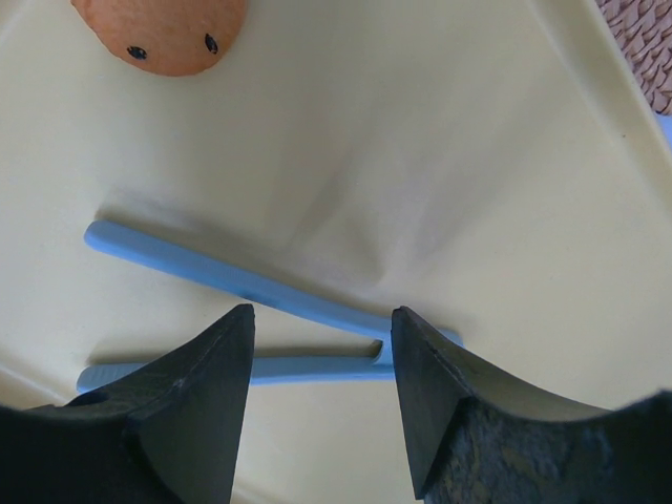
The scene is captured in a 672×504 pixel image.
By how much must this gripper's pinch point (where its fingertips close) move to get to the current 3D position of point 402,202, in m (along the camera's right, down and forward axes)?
(0.027, -0.037, 0.003)

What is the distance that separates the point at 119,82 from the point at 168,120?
1.6cm

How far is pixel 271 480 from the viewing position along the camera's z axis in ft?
0.66

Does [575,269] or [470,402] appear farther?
[575,269]

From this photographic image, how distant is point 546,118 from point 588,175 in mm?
28

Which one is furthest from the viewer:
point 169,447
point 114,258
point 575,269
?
point 575,269

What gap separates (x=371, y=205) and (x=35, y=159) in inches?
3.97

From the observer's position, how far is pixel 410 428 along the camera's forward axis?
0.12 metres

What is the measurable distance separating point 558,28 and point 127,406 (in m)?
0.15

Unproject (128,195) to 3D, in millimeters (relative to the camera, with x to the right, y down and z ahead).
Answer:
(-63, -17, 136)

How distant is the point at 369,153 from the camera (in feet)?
0.47

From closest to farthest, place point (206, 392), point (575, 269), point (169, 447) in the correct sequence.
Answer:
point (169, 447)
point (206, 392)
point (575, 269)

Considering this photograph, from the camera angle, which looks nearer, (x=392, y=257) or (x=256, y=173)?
(x=256, y=173)

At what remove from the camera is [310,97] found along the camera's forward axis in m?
0.13

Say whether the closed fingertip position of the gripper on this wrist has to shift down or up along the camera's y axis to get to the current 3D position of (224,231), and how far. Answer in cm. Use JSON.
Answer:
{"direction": "up", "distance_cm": 2.7}

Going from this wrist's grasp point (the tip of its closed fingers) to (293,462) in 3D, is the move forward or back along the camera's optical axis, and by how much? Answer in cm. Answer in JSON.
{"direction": "forward", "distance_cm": 5.0}

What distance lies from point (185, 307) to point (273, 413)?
0.200 feet

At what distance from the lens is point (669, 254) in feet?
0.59

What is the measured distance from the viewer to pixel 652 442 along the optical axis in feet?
0.12

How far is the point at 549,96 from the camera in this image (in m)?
0.14

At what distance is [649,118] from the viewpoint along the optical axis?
144 millimetres

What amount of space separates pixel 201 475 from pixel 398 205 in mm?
100

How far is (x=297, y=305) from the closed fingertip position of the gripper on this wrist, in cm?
1.3

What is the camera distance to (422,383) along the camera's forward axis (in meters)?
0.10

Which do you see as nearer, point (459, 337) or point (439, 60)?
point (439, 60)

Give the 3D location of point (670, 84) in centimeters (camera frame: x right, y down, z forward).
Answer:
(10.6, -5.3, 14.6)

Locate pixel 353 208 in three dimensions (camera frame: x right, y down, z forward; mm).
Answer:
(6, -14, 150)
